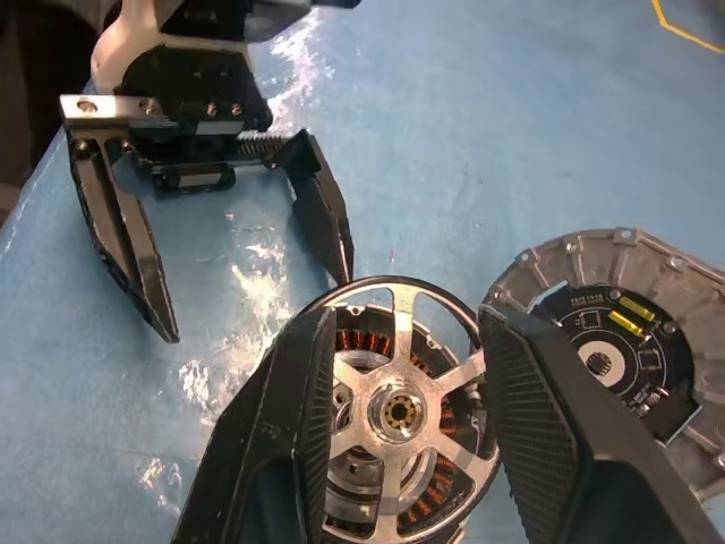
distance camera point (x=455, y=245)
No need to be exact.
10 in.
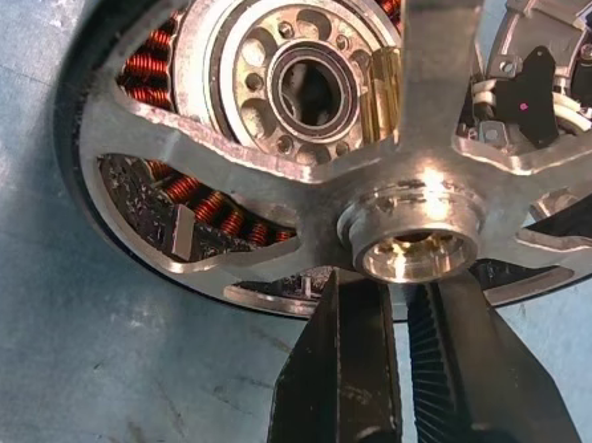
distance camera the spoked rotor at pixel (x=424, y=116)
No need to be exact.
2 in.
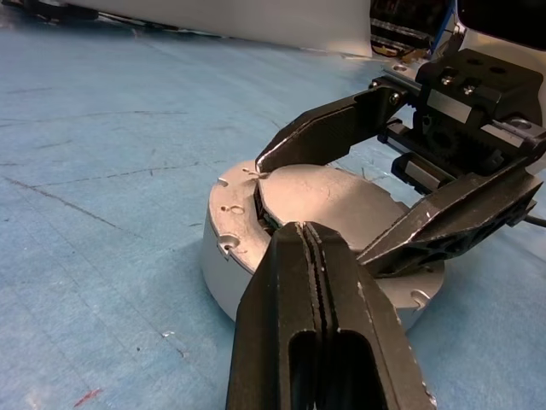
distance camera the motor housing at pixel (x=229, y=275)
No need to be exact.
4 in.
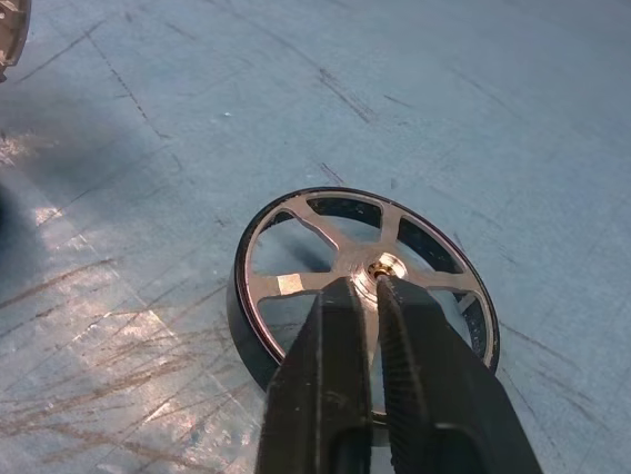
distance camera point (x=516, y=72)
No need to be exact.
10 in.
